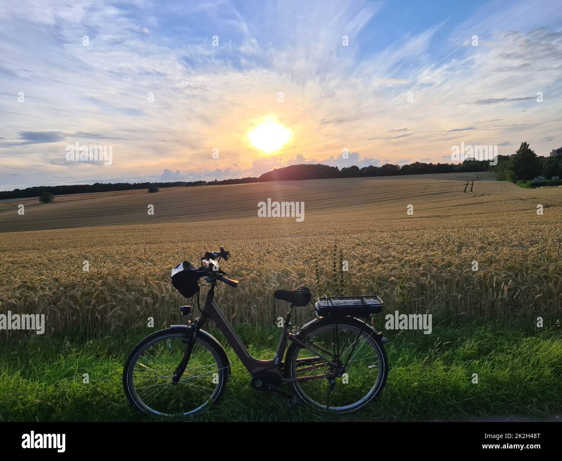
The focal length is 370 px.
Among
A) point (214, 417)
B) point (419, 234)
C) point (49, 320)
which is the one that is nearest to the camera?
point (214, 417)

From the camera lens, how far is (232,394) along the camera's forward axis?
4480 mm

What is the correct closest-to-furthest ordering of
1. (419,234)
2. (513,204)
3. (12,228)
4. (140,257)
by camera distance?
(140,257) → (419,234) → (513,204) → (12,228)

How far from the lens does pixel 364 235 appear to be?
63.3 ft

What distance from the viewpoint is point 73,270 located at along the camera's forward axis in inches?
380

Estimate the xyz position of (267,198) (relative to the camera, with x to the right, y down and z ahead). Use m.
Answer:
(-2.34, -5.50, 63.72)

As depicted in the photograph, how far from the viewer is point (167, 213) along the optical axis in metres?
55.8

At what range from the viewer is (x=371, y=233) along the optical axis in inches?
858

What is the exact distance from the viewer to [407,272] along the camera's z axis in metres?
8.24

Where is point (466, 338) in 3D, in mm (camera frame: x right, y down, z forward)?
(3077, 1795, 6156)

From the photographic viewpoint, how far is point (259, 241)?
18.4 m

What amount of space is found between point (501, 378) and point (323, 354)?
7.60 feet

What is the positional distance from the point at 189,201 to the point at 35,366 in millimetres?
62746

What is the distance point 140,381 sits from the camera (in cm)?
446

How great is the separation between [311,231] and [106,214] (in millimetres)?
43917

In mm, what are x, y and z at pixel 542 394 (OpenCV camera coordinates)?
(3195, 2005, 4523)

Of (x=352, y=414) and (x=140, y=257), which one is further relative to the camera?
(x=140, y=257)

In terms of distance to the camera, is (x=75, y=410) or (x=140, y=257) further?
(x=140, y=257)

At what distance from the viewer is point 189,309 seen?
4223mm

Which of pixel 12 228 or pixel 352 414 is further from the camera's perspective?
pixel 12 228

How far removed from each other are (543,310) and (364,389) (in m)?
5.17

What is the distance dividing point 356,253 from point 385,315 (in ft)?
11.0

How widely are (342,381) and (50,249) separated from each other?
24082 millimetres
